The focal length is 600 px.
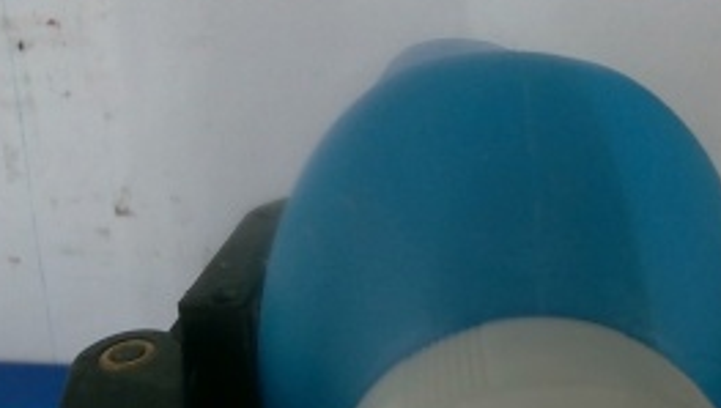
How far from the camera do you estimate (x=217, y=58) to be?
237 millimetres

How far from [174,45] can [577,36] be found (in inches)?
6.09

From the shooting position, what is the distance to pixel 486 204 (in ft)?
0.226

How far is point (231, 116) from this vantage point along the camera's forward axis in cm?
24.3

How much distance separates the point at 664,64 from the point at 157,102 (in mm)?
198

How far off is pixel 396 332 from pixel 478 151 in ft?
0.077

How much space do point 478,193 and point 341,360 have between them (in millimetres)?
25

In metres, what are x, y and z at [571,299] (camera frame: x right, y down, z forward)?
(0.024, 0.011, 0.065)

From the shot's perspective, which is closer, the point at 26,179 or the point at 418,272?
the point at 418,272

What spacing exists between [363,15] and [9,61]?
0.473ft

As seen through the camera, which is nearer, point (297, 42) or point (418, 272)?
point (418, 272)

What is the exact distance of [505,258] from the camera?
0.219 ft

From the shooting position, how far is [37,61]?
0.248 meters

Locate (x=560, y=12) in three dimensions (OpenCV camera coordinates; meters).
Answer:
(0.074, -0.071, 0.214)

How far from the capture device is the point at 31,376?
0.276 m

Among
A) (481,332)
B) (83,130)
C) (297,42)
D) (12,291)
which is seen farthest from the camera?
(12,291)

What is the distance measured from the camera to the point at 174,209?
257 mm

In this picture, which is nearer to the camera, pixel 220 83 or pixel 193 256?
pixel 220 83

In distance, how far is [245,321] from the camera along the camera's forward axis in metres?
0.079

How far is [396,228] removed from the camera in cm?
7.0

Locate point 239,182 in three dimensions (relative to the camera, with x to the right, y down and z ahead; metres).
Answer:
(-0.049, -0.009, 0.250)

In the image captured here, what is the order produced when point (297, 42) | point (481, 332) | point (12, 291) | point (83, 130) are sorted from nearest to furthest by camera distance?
point (481, 332) → point (297, 42) → point (83, 130) → point (12, 291)

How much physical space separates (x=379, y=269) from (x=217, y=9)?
0.191 m
